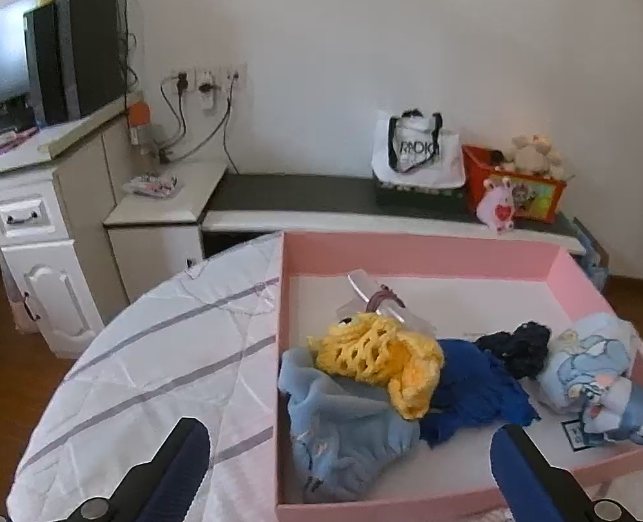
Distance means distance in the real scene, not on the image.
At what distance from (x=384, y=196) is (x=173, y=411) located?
1.044 m

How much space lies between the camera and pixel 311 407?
0.660 ft

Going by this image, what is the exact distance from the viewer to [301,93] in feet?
3.871

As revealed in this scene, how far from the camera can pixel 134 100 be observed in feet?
3.637

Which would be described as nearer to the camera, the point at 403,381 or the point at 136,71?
the point at 403,381

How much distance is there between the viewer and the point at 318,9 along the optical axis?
102.5cm

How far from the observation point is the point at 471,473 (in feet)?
0.703

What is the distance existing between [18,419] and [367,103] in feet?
4.824

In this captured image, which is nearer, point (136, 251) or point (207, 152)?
point (136, 251)

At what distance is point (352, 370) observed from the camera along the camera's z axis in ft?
0.782

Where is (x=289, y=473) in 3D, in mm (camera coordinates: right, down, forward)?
(-19, 117, 200)

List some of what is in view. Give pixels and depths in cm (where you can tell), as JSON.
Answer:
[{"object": "pink tray", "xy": [412, 248], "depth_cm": 36.6}, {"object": "pale printed cloth", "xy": [599, 377], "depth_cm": 20.5}, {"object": "desk", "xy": [25, 158], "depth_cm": 73.8}, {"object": "navy scrunchie", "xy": [518, 345], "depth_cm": 24.8}, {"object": "light blue cloth", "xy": [341, 448], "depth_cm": 19.6}, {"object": "clear packet", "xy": [373, 293]}]

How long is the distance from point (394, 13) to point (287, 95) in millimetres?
416

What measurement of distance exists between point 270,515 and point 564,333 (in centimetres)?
23.7

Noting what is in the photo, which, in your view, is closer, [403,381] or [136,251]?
[403,381]

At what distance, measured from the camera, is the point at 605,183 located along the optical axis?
129.7 centimetres

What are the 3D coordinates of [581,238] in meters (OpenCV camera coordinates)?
(0.902, -0.111, 1.195)

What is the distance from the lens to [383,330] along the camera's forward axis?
0.829ft
